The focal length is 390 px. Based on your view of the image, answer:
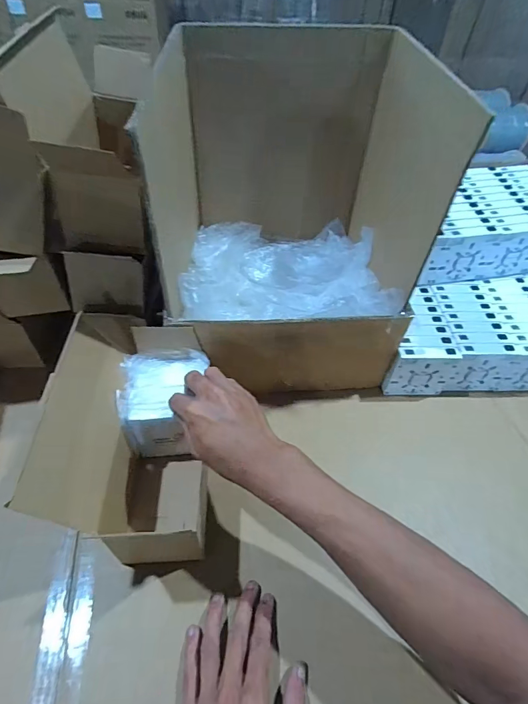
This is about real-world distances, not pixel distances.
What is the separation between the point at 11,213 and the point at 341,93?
460 mm

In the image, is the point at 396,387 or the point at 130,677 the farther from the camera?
the point at 396,387

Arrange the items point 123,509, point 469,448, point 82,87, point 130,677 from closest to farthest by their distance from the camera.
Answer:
point 130,677, point 123,509, point 82,87, point 469,448

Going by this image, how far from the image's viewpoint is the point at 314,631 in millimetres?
397

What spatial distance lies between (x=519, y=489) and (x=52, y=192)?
0.66 meters

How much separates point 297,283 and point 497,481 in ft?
1.28

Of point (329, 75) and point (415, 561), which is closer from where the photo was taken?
point (415, 561)

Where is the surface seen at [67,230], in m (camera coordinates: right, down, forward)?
(-0.223, -0.138, 0.443)

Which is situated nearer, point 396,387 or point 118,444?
point 118,444

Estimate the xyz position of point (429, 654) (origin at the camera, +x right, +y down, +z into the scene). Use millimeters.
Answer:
(125, 229, 296)

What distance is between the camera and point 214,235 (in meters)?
0.66

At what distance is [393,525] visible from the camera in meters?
0.32

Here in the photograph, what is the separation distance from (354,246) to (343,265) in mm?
38

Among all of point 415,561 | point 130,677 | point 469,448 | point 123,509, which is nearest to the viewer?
point 415,561

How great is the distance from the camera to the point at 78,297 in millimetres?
503

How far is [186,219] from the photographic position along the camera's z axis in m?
0.57

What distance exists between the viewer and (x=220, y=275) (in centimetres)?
58.9

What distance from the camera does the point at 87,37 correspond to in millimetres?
2033

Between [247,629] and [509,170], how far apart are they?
81.4cm

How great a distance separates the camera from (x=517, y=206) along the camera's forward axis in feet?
2.06

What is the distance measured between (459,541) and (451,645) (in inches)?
9.26

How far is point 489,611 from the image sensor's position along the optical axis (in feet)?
0.95

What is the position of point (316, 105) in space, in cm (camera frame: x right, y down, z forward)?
(7.7, -36.3, 57.5)
